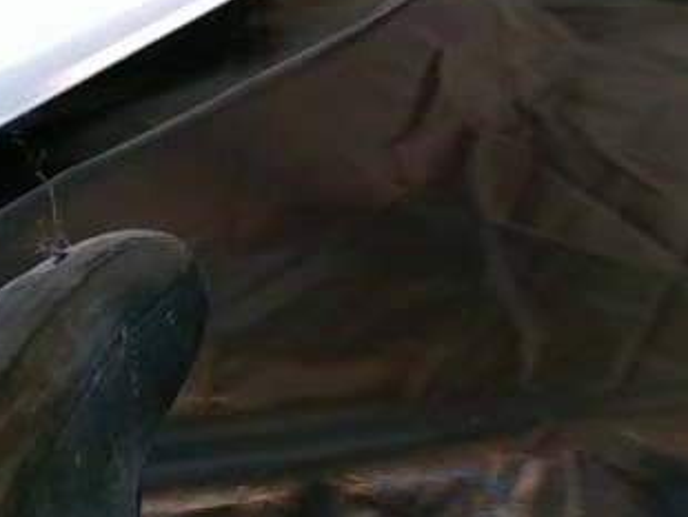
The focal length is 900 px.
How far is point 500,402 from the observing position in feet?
0.775

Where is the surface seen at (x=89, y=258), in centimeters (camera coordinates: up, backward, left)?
(0.0, -8.4, 2.3)

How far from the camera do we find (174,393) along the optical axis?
9.4 centimetres

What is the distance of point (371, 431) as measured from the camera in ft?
0.755

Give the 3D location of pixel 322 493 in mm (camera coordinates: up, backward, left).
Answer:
(-55, -216, 5)

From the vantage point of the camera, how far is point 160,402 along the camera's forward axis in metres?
0.090

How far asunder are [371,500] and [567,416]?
0.057 m

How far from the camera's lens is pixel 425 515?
0.692ft

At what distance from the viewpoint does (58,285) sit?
0.259 ft

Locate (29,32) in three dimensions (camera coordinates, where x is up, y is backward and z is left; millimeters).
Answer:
(86, -336, 119)

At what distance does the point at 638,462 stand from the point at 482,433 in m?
0.039

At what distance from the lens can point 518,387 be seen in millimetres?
240

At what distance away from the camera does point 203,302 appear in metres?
0.102

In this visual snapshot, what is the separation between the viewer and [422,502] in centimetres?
21.3
